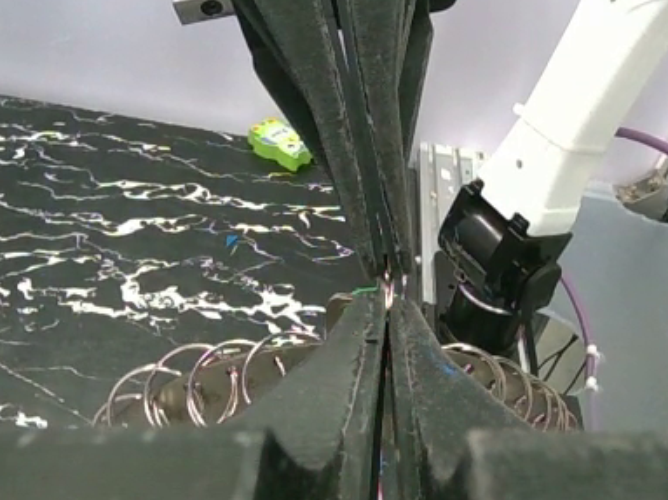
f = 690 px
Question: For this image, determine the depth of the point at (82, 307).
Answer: Roughly 548 millimeters from the viewpoint.

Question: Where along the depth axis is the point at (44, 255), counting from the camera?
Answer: 585 millimeters, roughly.

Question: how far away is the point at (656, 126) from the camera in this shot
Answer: Roughly 750 millimeters.

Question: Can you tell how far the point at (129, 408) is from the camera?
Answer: The camera is 476 millimeters from the point at (129, 408).

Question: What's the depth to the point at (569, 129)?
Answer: 421 millimeters or so.

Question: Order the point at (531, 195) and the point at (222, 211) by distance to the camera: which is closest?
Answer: The point at (531, 195) is in front.

